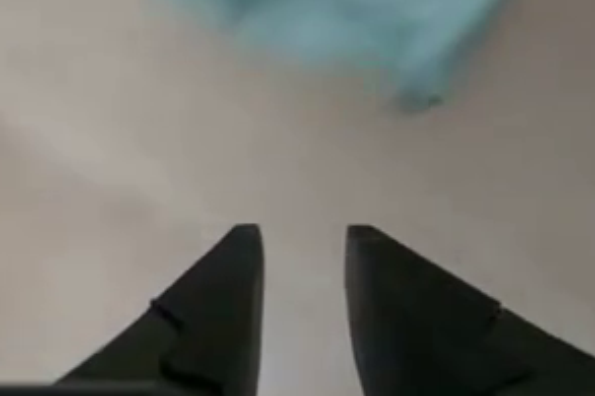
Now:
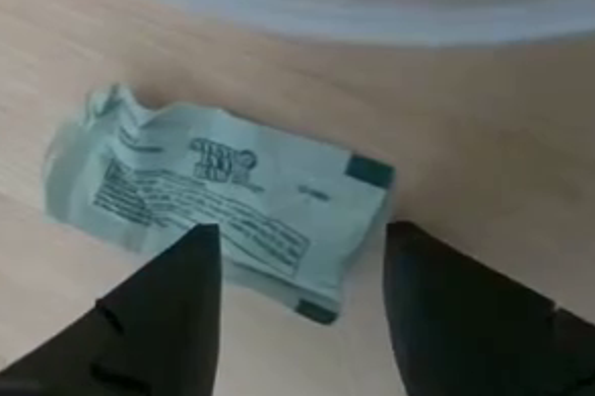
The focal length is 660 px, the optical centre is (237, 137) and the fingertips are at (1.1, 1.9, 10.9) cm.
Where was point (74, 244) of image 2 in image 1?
[169, 28]
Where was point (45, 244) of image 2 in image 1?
[140, 29]
